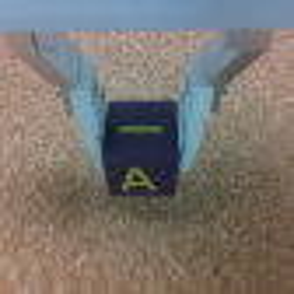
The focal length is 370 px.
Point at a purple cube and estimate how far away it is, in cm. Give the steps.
Pixel: (141, 152)
Edges: (103, 148), (176, 148)
Size in pixels = 176 - 103 = 73 px
Actual size ~ 3.4 cm
Distance = focal length * actual size / size in pixels = 370 * 3.4 / 73 = 17.2 cm
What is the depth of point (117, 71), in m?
0.284
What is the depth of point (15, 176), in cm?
23.0
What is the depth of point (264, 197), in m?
0.225
